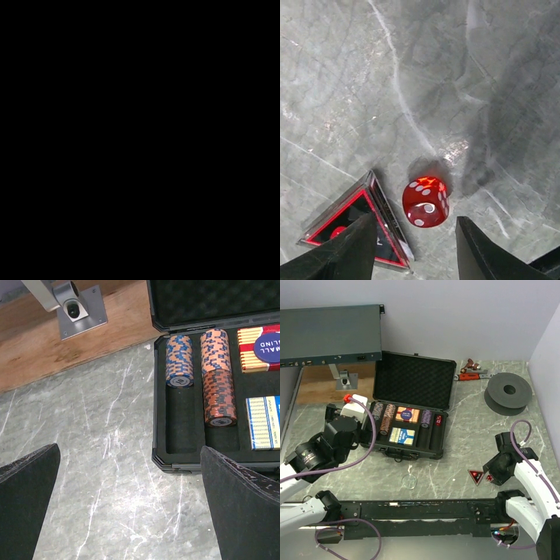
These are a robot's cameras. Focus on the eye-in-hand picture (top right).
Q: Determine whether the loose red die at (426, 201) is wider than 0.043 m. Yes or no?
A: no
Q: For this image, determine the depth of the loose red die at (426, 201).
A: Estimated at 14.3 cm.
